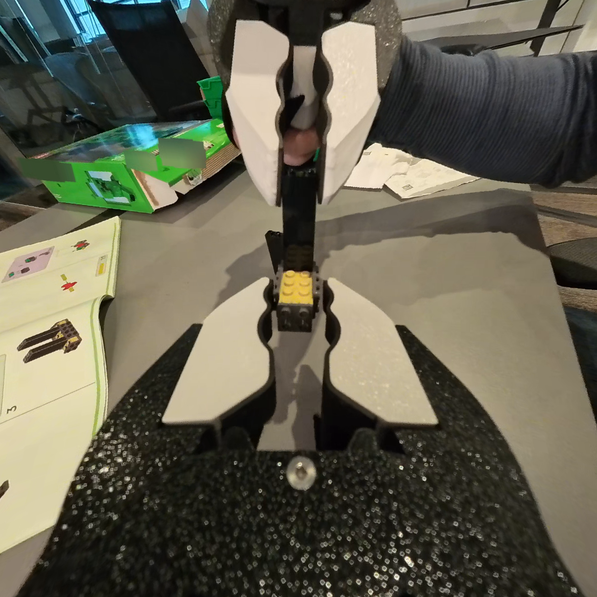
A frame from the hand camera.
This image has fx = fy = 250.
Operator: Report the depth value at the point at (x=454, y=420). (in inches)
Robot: 2.5
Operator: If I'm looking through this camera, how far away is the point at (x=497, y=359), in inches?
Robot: 6.8
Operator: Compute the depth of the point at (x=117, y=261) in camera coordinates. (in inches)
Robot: 12.5
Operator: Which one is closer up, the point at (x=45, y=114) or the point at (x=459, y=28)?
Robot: point at (x=459, y=28)
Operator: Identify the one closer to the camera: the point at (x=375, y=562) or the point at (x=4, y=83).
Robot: point at (x=375, y=562)
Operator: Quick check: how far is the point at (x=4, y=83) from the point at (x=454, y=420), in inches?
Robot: 181.9
